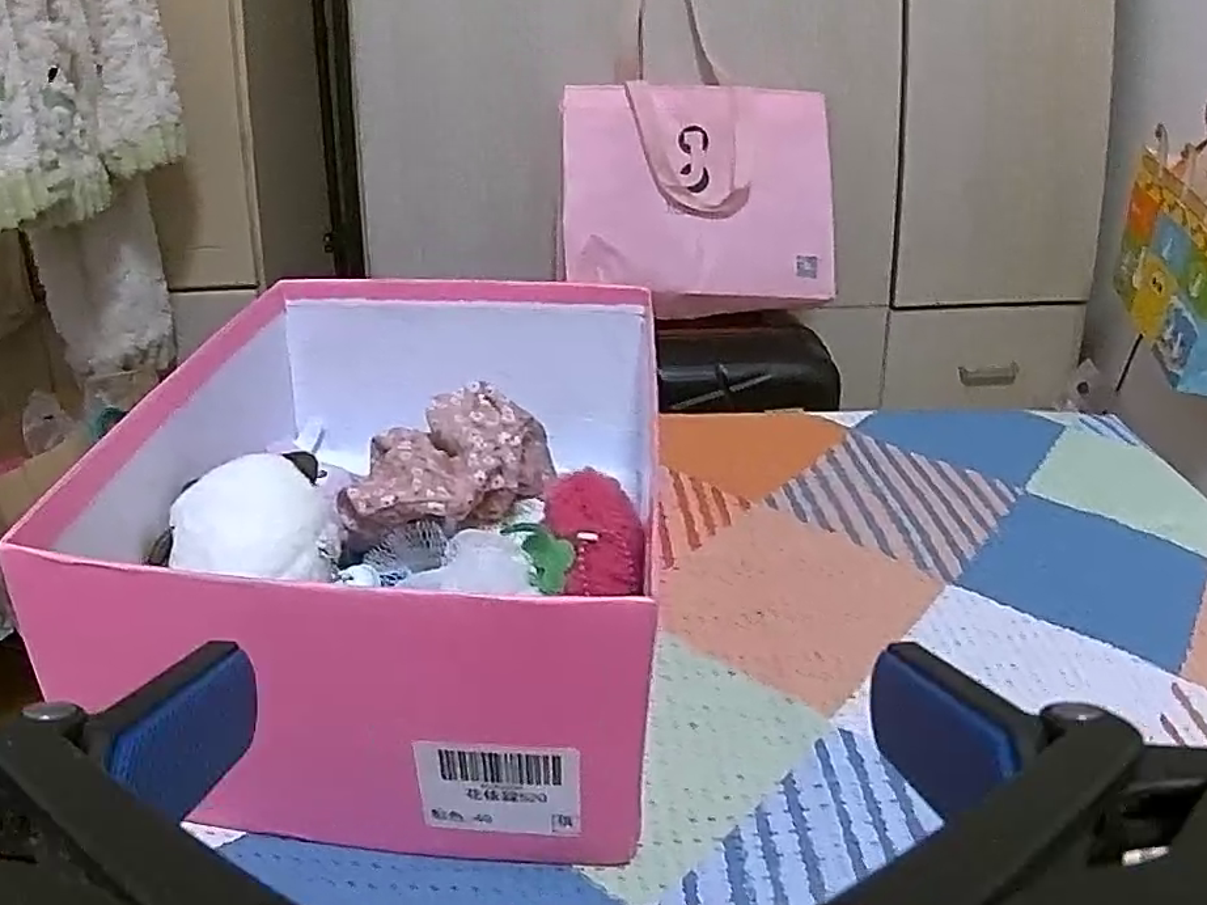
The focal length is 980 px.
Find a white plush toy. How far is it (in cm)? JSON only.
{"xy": [255, 520], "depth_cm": 36.1}
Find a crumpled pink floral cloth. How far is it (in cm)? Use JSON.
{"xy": [458, 468], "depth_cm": 39.8}
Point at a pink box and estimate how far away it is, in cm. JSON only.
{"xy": [334, 664], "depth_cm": 26.3}
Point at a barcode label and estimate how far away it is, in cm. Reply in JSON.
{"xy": [498, 789], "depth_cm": 27.9}
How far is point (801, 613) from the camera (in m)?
0.42
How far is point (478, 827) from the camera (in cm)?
28.8
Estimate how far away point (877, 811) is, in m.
0.31
